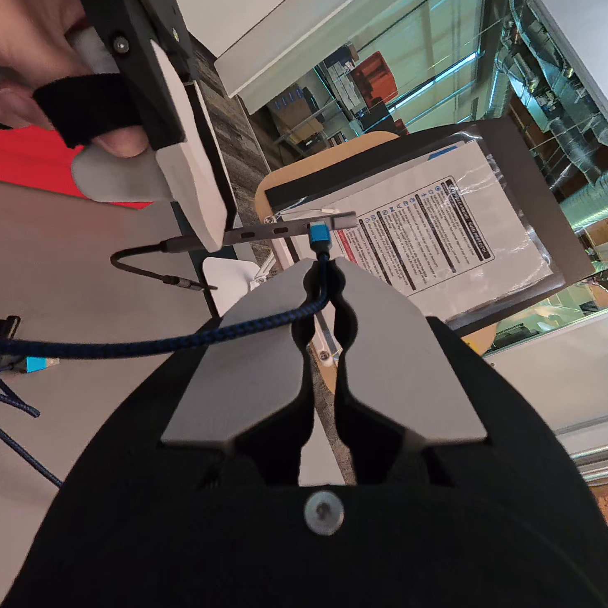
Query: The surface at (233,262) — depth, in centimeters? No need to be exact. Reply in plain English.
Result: The surface at (233,262) has a depth from the camera of 58cm.
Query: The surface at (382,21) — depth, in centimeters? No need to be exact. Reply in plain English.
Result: The surface at (382,21) has a depth from the camera of 338cm.
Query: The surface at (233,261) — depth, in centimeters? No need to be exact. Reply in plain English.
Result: The surface at (233,261) has a depth from the camera of 59cm.
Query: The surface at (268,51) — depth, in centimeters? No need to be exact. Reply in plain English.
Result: The surface at (268,51) has a depth from the camera of 286cm.
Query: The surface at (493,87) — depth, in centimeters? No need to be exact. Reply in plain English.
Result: The surface at (493,87) has a depth from the camera of 429cm.
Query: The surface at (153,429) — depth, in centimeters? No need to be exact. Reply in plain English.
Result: The surface at (153,429) has a depth from the camera of 7cm.
